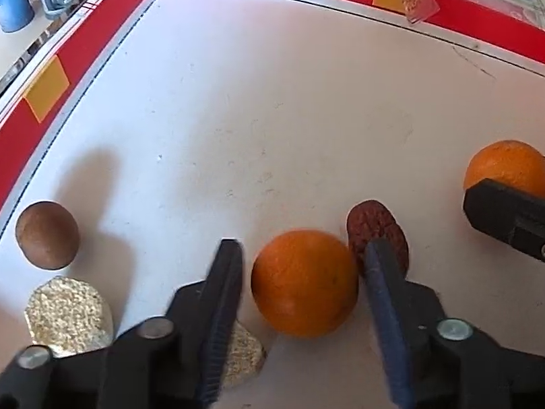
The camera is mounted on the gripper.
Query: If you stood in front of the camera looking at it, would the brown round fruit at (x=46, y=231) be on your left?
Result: No
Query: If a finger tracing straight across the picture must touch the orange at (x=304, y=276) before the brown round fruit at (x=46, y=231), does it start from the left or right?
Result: Right
